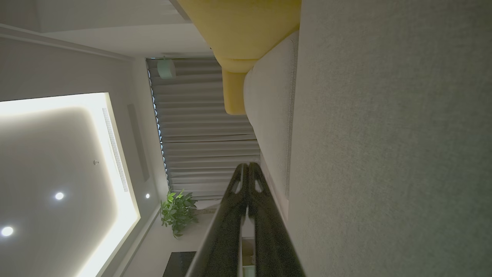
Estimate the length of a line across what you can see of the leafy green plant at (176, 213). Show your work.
Physical size ≈ 58.1 cm
Endpoints: (161, 215), (193, 212)
Size in the image = √((193 - 161)² + (215 - 212)²) = 32 px
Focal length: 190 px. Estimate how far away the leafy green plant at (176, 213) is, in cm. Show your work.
Depth = focal length · physical size / size in the image = 190 · 58.1 / 32 = 345.0 cm
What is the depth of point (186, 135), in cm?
383.9
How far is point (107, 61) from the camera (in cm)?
274.7
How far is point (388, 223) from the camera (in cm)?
14.2
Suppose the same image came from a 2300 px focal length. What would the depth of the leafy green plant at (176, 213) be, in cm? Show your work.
Depth = focal length · physical size / size in the image = 2300 · 58.1 / 32 = 4175.9 cm
